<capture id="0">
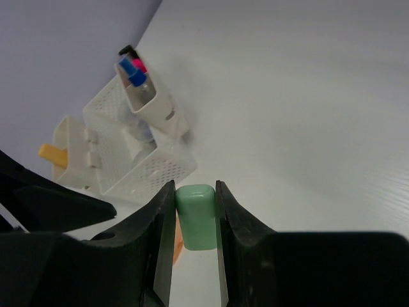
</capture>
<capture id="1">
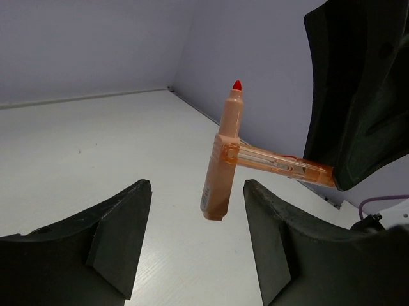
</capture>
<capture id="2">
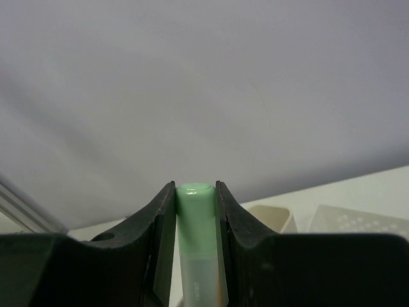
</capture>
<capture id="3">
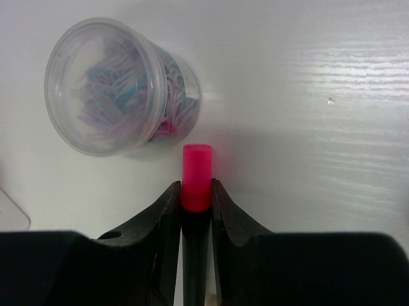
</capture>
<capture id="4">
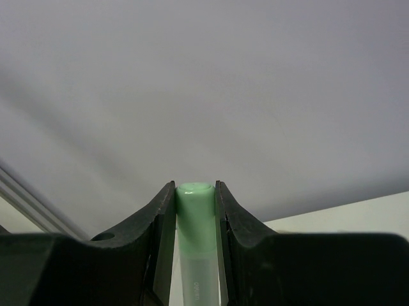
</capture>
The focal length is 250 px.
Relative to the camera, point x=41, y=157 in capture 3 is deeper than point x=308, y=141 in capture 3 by 6.1 cm.
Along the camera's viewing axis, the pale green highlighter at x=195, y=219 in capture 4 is 13.6 cm out.
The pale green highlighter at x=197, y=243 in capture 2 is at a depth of 14.2 cm.
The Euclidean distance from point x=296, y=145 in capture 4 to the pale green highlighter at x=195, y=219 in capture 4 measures 27.9 cm.
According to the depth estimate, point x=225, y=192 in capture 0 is 12.5 cm from the camera.
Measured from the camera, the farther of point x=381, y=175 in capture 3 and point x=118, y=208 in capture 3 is point x=118, y=208 in capture 3.
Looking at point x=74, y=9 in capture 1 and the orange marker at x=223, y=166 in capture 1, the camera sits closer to the orange marker at x=223, y=166 in capture 1.
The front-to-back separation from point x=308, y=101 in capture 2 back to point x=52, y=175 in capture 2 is 18.4 cm.
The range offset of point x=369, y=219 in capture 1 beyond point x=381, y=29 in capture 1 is 29.2 cm.
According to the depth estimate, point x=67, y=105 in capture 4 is 42.1 cm from the camera.
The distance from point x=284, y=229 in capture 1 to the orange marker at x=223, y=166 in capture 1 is 6.3 cm.
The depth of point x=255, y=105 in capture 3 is 14.0 cm.
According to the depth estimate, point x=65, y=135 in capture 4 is 46.5 cm from the camera.
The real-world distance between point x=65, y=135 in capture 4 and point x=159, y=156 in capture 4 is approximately 18.3 cm.
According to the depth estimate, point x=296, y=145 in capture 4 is 37.3 cm from the camera.
